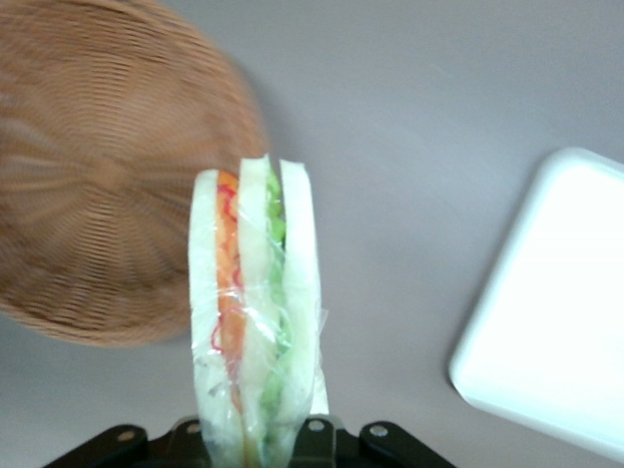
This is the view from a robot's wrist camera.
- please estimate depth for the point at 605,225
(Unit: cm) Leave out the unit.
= 37.3
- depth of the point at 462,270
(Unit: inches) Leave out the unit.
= 15.1
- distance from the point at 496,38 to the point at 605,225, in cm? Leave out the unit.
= 20.8
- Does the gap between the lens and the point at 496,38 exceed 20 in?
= No
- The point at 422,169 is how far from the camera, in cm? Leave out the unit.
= 37.0
